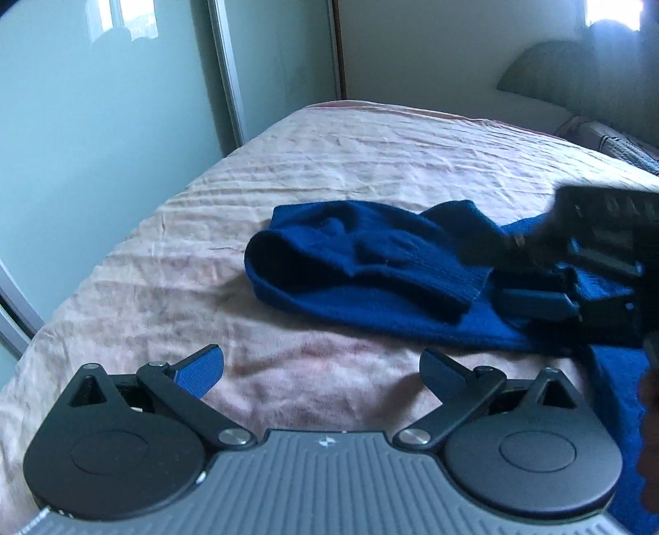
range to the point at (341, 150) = 14.7in
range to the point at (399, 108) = 20.8in
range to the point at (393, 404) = 5.5in
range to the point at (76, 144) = 15.2in
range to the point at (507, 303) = 6.6in
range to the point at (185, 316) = 7.4in
